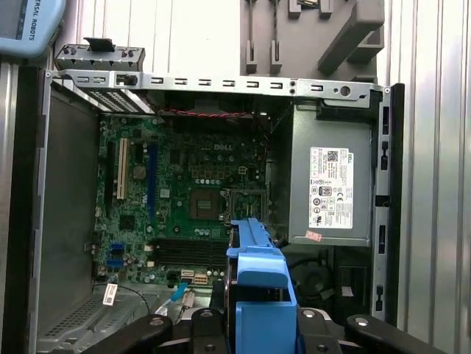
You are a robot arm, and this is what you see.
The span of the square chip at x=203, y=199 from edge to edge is 1.6 in.
